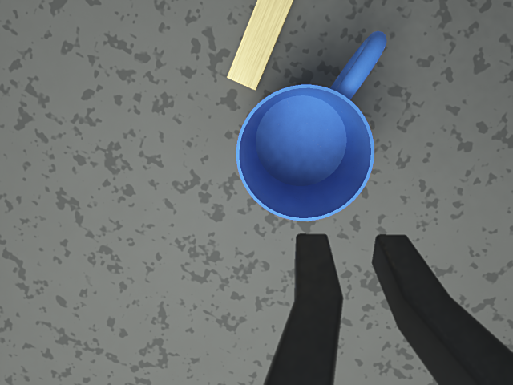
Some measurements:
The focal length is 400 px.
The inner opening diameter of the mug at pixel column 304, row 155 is 71 mm.
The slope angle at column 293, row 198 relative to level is 85°.
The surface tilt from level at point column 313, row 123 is 0°.
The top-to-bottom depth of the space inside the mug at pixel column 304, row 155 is 60 mm.
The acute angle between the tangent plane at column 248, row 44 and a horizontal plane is 0°.
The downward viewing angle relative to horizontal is 75°.
